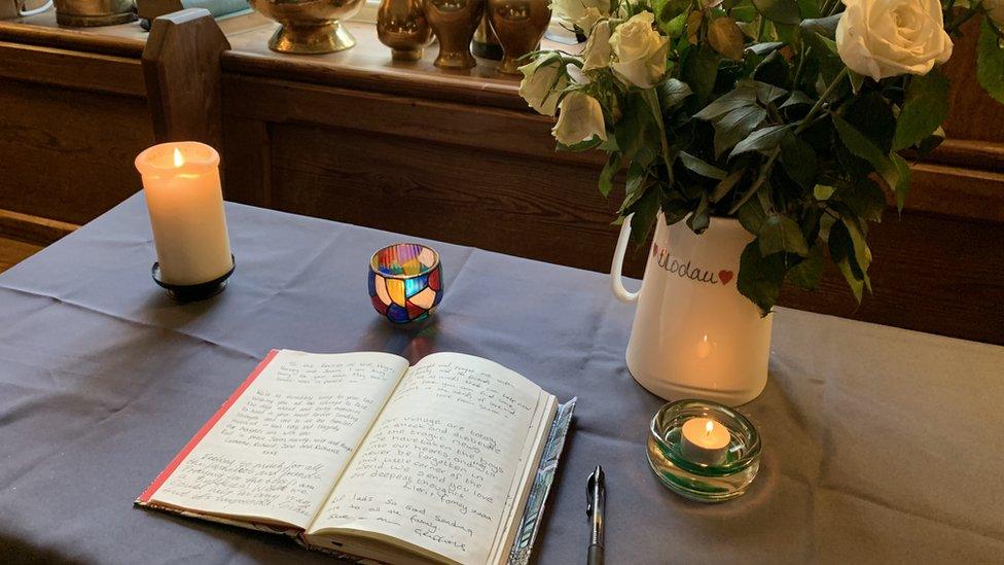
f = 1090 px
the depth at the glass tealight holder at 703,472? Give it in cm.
About 81.8 centimeters.

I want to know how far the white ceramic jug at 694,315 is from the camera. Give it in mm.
About 887 millimeters.

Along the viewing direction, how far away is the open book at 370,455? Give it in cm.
About 83.2 centimeters.

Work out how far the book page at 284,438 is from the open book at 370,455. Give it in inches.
About 3.1 inches.

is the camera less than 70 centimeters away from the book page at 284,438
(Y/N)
N.

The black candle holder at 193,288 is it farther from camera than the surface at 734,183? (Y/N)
Y.

